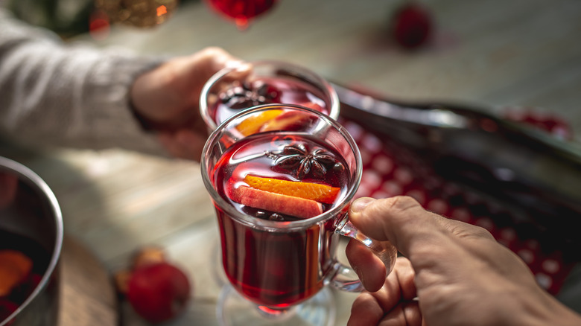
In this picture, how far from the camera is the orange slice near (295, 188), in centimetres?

33.9 centimetres

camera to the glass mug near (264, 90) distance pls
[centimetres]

42.2 centimetres

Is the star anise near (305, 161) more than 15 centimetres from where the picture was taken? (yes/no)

yes

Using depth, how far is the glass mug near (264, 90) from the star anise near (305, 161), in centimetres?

8.4 centimetres

